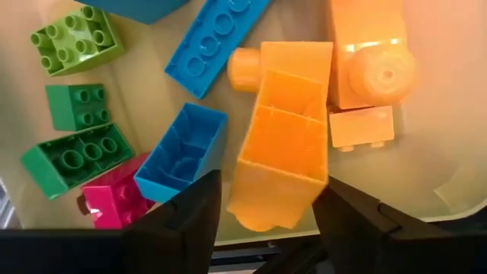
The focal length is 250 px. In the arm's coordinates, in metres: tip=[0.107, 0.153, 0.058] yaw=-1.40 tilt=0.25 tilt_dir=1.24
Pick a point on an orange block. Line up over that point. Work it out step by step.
Orange block: at (282, 152)
Going straight down, the gripper lands at: (268, 180)
Error right in the picture ≈ 0.006 m
Error up in the picture ≈ 0.014 m
Picture right, in the arm's axes = (cos(yaw), sin(yaw)) = (cos(-1.40), sin(-1.40)) = (0.170, -0.985)
Picture up, in the arm's axes = (-sin(yaw), cos(yaw)) = (0.985, 0.170)
Move = error right × picture right + error up × picture up = 0.006 × (0.170, -0.985) + 0.014 × (0.985, 0.170) = (0.015, -0.004) m
Target = tip + move = (0.107, 0.153) + (0.015, -0.004) = (0.122, 0.149) m
Length of the move = √(0.015² + (-0.004)²) = 0.016 m
Lined up already (within 0.02 m)? 0.016 < 0.02, so yes
